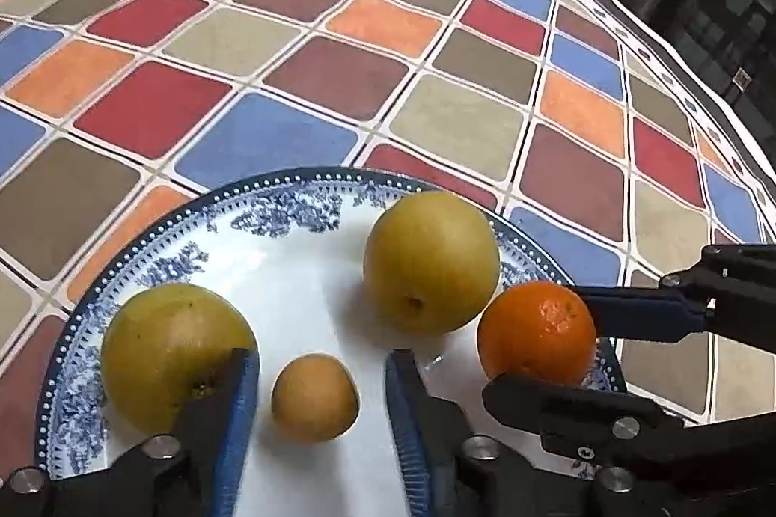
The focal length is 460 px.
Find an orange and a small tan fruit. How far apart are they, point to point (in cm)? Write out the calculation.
Orange: at (536, 326), depth ≈ 12.9 cm
Small tan fruit: at (316, 400), depth ≈ 12.4 cm
Offset across the image ≈ 7.0 cm
Depth offset = 12.9 - 12.4 = 0.5 cm
Straight-line distance = sqrt(offset across the image^2 + depth offset^2) = sqrt(7.0^2 + 0.5^2) = 7.0 cm
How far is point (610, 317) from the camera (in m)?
0.133
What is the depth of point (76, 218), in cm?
19.0
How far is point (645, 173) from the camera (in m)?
0.246
